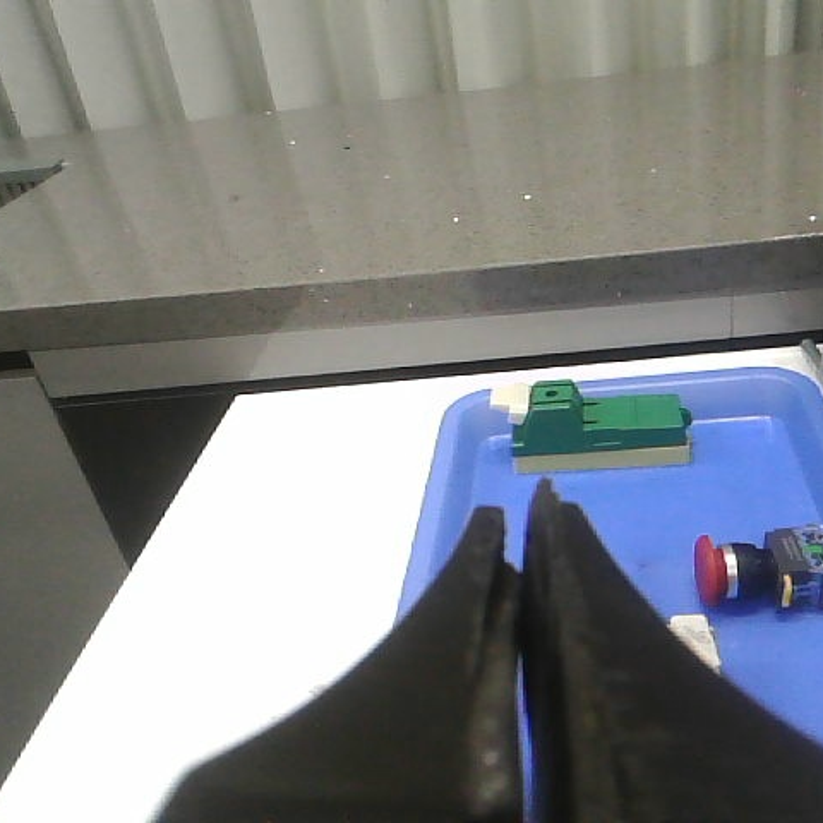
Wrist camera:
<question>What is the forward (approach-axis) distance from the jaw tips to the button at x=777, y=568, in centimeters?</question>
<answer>26.8 cm</answer>
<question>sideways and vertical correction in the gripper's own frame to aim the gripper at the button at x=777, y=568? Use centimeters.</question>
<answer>13.0 cm to the right; 16.9 cm down</answer>
